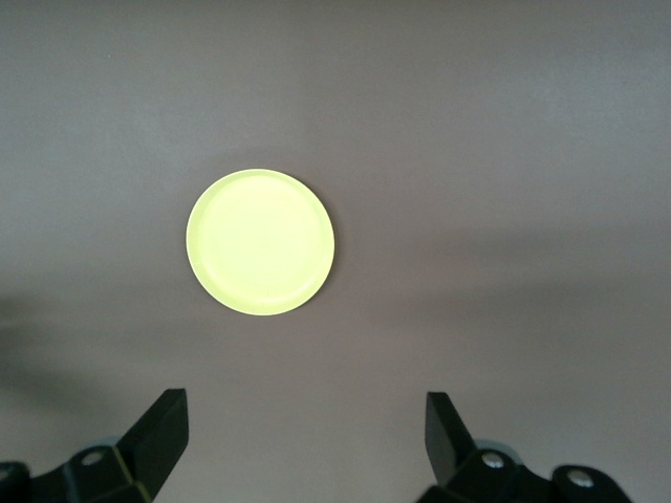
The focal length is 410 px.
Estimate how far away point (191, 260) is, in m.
0.523
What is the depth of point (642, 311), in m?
0.523
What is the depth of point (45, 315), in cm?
55.8
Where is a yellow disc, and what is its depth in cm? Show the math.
Location: (259, 231)
Edge pixels: (187, 242), (333, 242)
Span in pixels = 333 - 187 = 146 px
Physical span ≈ 18.9 cm
Depth = focal length * physical span / span in pixels = 410 * 18.9 / 146 = 53.1 cm
